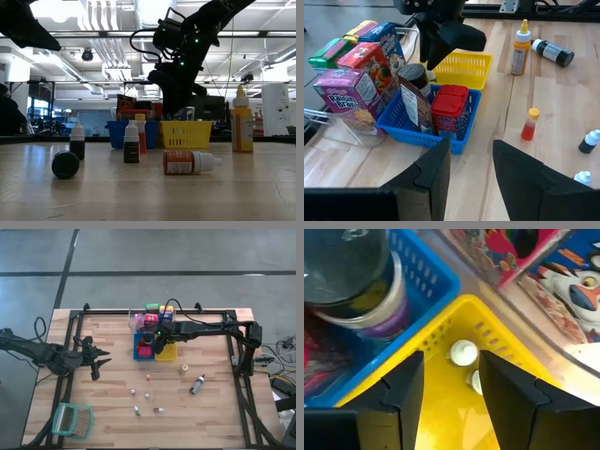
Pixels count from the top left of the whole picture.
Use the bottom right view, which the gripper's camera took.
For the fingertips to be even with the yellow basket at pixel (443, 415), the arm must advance 2 in.
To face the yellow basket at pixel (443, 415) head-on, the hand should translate 0 in left and 3 in down.
